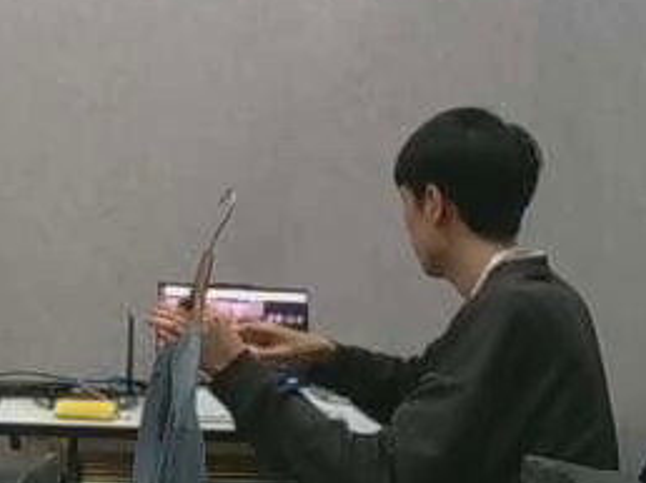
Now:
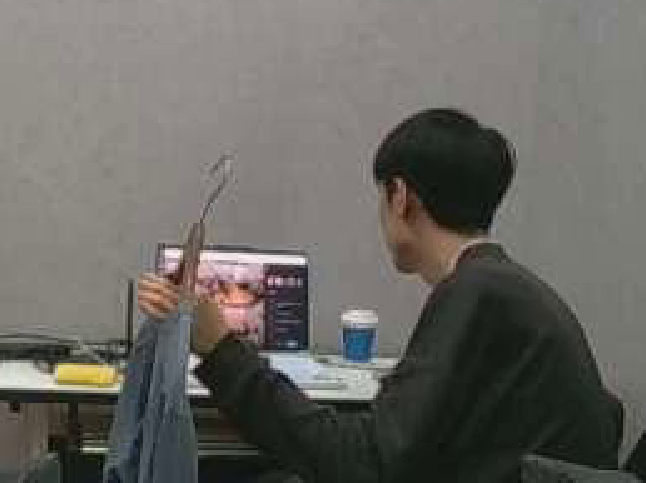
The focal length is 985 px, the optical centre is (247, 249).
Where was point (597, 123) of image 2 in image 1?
[591, 159]
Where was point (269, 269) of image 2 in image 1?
[269, 306]
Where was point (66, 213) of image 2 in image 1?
[68, 253]
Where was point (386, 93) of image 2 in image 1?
[383, 133]
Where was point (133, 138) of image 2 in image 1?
[134, 178]
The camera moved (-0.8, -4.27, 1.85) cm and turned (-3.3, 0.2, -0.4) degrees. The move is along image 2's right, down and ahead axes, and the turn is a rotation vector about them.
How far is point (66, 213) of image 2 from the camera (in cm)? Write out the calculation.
In image 1: (68, 253)
Lens distortion: small
Corrected for the turn = (68, 253) rotated by (3.3, -0.2, 0.4) degrees = (64, 195)
Parallax in y = 195 − 213 = -18 px
Pixels from centre = 195 − 249 = -54 px
Depth = (focal length × move down − pixels from centre × move ahead) / parallax = (985 × (-4.27) − (-54) × 1.85) / (-18) = (-4205.95 − (-99.9)) / (-18) = -4106.05 / (-18) = 228.1 cm
